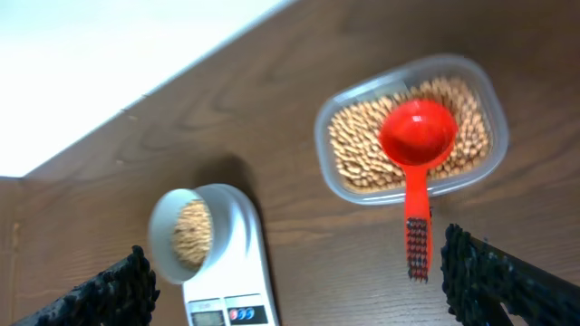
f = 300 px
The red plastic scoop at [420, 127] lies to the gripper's right.
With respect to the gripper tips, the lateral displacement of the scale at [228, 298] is 82 millimetres to the left.
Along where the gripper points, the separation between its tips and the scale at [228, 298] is 216 millimetres.
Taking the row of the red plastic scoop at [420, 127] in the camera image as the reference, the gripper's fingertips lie below it.
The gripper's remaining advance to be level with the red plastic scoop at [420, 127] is 191 millimetres.
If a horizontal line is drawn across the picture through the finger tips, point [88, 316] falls below it.
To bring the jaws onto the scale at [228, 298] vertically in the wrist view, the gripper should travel 268 millimetres down.
